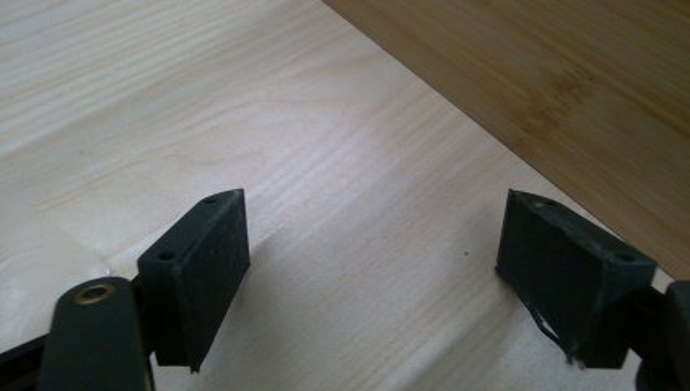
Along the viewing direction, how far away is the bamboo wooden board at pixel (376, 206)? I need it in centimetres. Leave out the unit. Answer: 11.4
